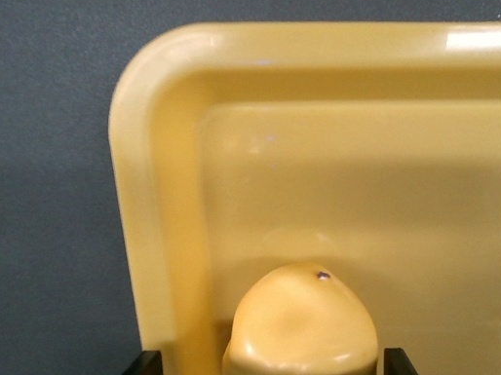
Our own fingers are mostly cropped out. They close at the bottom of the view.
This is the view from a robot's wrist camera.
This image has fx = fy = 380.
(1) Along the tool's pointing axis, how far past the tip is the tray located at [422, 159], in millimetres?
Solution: 6 mm
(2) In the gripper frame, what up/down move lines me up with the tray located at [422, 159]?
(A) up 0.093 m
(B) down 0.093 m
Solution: A
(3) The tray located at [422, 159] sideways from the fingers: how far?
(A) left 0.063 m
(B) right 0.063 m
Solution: B
